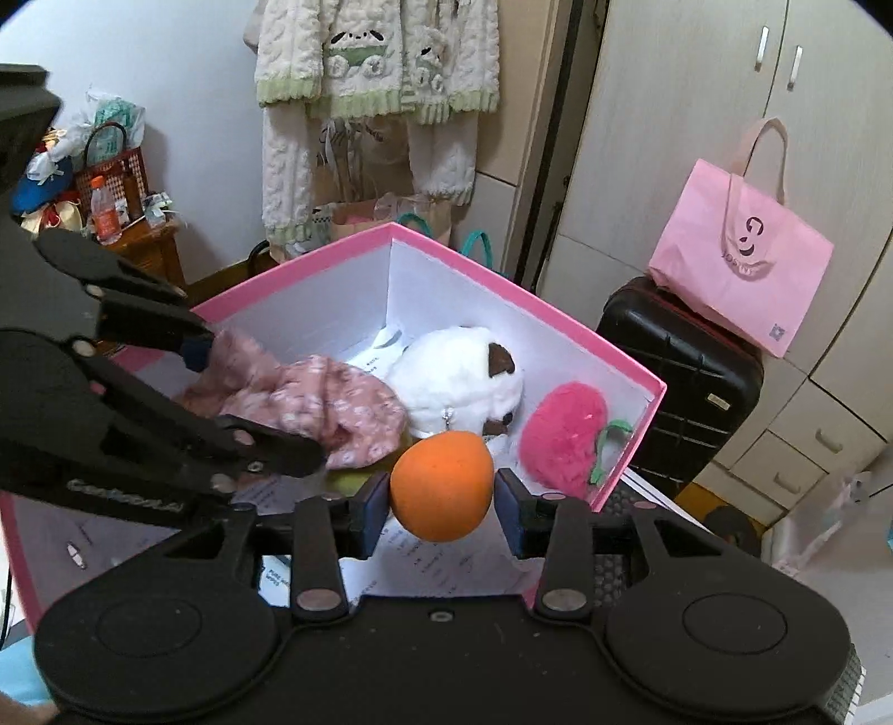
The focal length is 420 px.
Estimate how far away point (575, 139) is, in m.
0.771
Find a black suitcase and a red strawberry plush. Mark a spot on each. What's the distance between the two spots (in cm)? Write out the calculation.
Black suitcase: at (685, 357), depth ≈ 64.9 cm
Red strawberry plush: at (563, 429), depth ≈ 21.1 cm
Gap across the image ≈ 38.2 cm
Depth gap = 64.9 - 21.1 = 43.8 cm
Total distance = √(gap across the image² + depth gap²) = √(38.2² + 43.8²) = 58.1 cm
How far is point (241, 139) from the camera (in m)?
1.080
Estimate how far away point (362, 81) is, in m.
0.637
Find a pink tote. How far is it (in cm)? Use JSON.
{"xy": [741, 279], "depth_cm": 57.7}
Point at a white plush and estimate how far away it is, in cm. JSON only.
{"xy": [462, 379], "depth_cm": 22.4}
